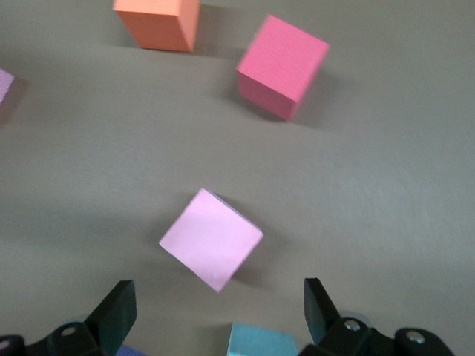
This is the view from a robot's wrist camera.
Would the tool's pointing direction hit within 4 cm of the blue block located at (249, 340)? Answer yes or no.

no

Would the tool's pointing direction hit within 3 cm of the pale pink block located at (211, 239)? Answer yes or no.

yes

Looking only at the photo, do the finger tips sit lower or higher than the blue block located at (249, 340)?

In the photo, the finger tips appear higher than the blue block located at (249, 340).

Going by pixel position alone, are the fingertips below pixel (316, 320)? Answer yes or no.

No.

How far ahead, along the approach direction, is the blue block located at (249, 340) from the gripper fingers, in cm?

About 7.5 cm along the axis.

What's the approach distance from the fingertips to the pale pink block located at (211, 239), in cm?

Around 7.0 cm forward.

